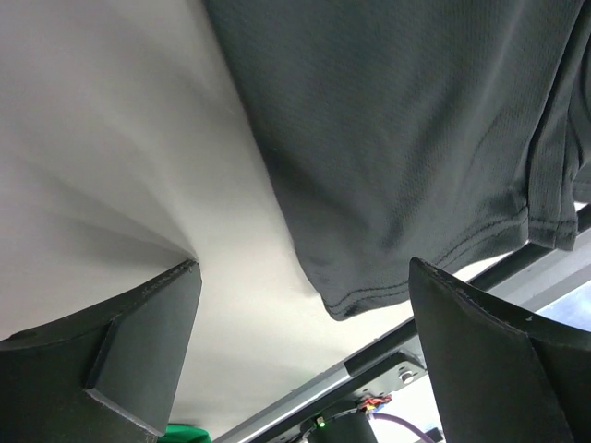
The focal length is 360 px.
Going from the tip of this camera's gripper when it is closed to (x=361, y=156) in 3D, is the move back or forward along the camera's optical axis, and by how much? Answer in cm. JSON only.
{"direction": "back", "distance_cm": 2.1}

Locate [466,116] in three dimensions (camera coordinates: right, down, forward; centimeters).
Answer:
(6.0, -3.8, 12.9)

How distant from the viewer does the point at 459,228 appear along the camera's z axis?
17.7cm

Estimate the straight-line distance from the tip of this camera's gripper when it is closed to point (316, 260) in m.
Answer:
0.02

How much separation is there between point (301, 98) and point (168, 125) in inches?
1.55

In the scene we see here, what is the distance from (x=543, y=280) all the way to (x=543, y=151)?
0.686 feet

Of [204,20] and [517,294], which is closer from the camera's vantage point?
[204,20]

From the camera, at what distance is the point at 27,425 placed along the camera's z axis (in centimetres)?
6.2

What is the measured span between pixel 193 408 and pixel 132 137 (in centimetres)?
22.1

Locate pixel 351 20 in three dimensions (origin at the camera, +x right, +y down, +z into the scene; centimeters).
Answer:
(1.4, -5.4, 9.5)

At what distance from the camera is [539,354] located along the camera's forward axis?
0.07m

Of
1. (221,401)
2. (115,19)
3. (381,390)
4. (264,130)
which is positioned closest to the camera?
(115,19)

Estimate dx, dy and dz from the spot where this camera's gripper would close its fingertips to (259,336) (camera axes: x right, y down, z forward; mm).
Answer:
(-25, 48, 64)

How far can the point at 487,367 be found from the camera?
0.08 m

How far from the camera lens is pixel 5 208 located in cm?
10.4

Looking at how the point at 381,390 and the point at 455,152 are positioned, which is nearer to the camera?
the point at 455,152

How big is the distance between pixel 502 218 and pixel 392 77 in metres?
0.11

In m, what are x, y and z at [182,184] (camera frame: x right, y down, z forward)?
(-0.039, -0.013, 0.120)

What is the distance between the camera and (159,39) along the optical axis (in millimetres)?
88

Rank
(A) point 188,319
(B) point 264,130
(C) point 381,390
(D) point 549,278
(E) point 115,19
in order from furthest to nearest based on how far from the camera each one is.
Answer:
1. (C) point 381,390
2. (D) point 549,278
3. (A) point 188,319
4. (B) point 264,130
5. (E) point 115,19

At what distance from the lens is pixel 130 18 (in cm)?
8.3

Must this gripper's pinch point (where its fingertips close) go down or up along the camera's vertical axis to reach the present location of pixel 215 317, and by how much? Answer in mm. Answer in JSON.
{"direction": "down", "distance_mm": 30}

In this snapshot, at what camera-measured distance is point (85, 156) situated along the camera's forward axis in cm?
10.2

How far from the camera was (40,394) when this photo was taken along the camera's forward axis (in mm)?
61

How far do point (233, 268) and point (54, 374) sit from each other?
0.321 feet

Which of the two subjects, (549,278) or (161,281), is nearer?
(161,281)

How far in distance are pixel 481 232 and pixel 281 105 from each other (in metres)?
0.13
